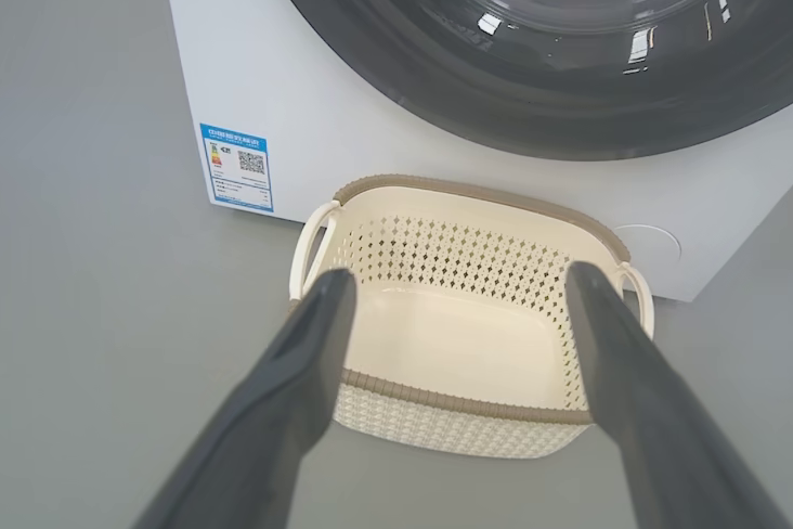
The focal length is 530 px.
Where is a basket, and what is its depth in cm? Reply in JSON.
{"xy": [458, 252], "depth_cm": 54.7}
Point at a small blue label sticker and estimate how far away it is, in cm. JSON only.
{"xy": [237, 152], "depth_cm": 51.0}
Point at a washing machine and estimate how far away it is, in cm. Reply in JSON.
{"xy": [574, 8], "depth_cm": 39.5}
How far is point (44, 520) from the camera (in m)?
0.356
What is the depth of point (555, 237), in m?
0.525
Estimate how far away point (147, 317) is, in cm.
47.7
